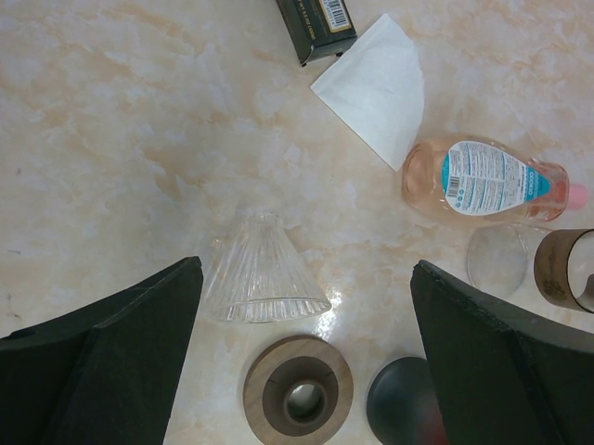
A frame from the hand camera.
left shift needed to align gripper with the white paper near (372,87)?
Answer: no
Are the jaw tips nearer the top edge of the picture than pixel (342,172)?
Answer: No.
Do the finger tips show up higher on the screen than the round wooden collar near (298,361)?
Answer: Yes.
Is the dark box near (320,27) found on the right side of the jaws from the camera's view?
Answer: yes
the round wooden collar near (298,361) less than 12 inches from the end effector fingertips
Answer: yes
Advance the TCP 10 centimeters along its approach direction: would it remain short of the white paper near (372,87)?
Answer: yes
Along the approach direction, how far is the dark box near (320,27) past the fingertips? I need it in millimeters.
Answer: 239 millimeters more.
